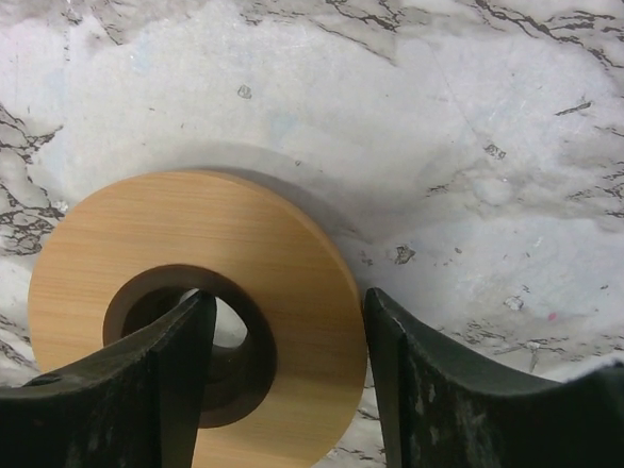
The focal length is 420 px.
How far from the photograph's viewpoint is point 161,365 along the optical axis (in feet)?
0.297

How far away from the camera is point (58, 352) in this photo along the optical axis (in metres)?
0.149

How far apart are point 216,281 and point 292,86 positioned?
2.58 inches

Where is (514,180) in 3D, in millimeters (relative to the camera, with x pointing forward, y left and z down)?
(129, -62, -17)

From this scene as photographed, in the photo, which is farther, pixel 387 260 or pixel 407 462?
pixel 387 260

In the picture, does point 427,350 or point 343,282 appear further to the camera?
point 343,282

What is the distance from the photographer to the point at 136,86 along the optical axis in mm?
140

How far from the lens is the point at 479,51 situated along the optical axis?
119 millimetres

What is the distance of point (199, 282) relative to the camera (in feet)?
0.437

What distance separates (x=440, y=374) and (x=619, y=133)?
97 millimetres

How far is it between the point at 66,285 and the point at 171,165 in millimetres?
55

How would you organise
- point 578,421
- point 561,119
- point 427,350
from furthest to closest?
point 561,119, point 427,350, point 578,421

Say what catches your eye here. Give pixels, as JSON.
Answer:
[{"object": "wooden ring", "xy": [177, 230]}]

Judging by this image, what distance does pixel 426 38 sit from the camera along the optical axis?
12.0 centimetres

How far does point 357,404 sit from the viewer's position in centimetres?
13.8

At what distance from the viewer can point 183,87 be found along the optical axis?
137 mm

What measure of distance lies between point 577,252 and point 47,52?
188 mm

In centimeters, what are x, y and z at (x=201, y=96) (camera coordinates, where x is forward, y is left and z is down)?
(13.7, 3.6, -4.5)
